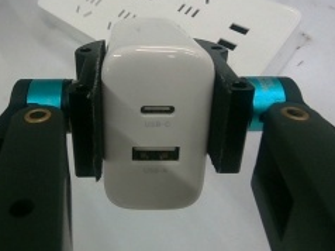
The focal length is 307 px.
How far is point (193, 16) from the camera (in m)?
0.219
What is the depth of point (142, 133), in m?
0.090
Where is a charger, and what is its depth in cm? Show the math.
Location: (157, 119)
Edge pixels: (104, 114), (209, 114)
Size in pixels = 209 - 104 = 105 px
Real size ≈ 3.0 cm
Depth = focal length × real size / size in pixels = 307 × 3.0 / 105 = 8.8 cm
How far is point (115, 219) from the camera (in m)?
0.195
